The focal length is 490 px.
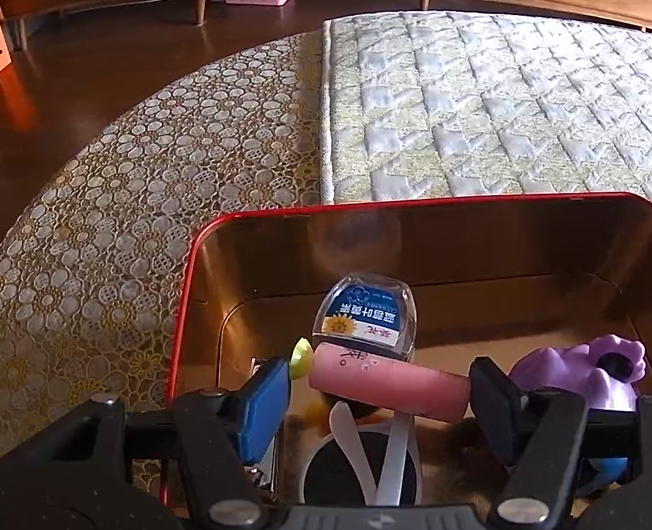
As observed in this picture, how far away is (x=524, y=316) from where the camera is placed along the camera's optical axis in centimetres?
20.2

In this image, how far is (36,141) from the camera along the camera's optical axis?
4.001ft

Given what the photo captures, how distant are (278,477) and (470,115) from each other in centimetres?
25.6

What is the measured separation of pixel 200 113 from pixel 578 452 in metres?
0.326

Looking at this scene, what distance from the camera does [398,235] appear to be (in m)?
0.184

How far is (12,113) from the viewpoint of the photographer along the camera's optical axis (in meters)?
1.333

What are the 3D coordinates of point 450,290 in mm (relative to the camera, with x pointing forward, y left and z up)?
(209, -54, -11)

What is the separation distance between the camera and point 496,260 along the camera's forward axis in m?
0.198

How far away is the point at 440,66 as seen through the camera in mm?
342

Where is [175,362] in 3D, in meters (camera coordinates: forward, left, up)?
(0.135, 0.043, -0.028)

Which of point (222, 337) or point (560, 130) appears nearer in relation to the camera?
point (222, 337)

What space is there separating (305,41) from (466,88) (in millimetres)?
154

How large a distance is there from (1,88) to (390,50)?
1.762 m

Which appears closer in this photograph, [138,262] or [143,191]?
[138,262]

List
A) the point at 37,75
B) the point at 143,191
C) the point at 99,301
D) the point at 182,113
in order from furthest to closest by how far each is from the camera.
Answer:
the point at 37,75 → the point at 182,113 → the point at 143,191 → the point at 99,301

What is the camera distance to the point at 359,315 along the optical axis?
186 mm

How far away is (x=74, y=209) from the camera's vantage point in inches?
10.98

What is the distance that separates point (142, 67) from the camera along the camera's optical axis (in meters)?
1.398

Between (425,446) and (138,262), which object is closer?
(425,446)

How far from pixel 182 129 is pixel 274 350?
0.630 feet

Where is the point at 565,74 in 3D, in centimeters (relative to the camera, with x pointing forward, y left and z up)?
(34.9, -19.4, 15.8)

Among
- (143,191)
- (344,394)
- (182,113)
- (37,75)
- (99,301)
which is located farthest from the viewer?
(37,75)

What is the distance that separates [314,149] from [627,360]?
0.222 m
